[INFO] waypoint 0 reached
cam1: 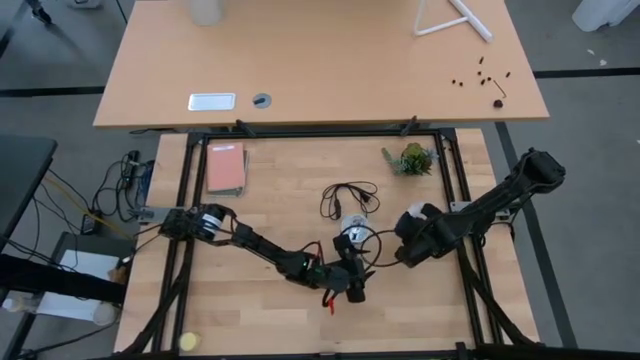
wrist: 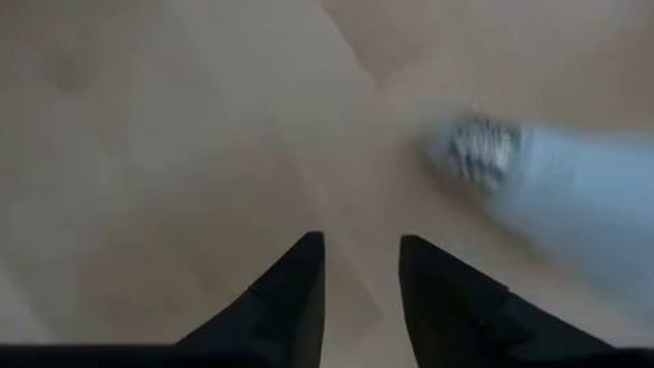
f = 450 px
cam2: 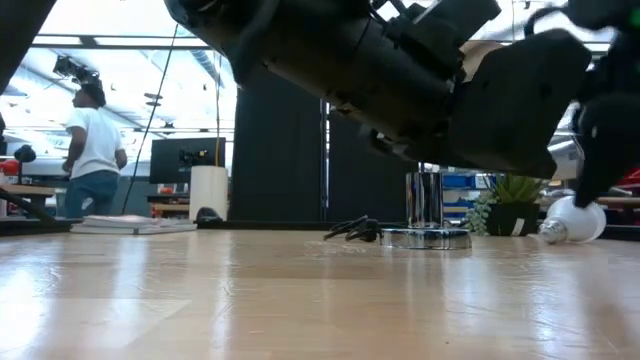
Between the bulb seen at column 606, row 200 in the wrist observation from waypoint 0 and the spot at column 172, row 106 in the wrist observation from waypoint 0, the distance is 0.144 meters.
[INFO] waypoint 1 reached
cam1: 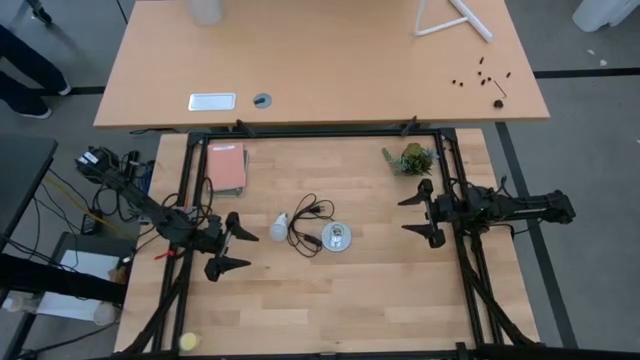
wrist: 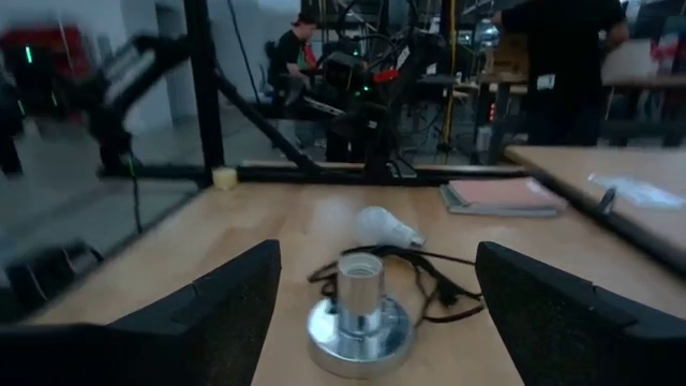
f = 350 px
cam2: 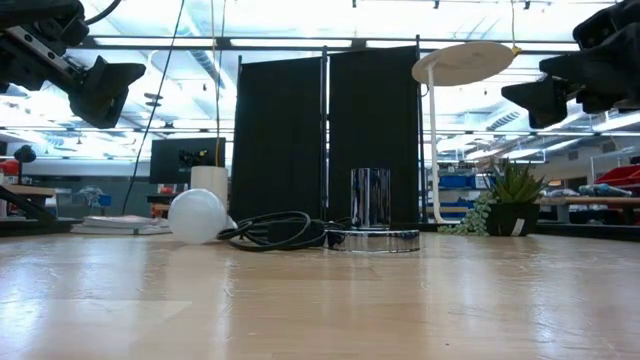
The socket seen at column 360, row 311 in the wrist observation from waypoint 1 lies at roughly 0.305 meters from the camera.
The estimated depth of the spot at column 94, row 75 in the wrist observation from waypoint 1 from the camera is 0.756 meters.
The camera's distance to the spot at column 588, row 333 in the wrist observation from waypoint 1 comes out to 0.062 meters.
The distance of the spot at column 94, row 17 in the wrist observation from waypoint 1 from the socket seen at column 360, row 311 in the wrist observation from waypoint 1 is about 4.744 meters.
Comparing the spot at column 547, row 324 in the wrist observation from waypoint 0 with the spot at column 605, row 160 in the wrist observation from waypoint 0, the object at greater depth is the spot at column 605, row 160 in the wrist observation from waypoint 0.
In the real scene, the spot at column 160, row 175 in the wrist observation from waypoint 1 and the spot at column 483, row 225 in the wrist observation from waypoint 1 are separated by 0.723 meters, point to point.
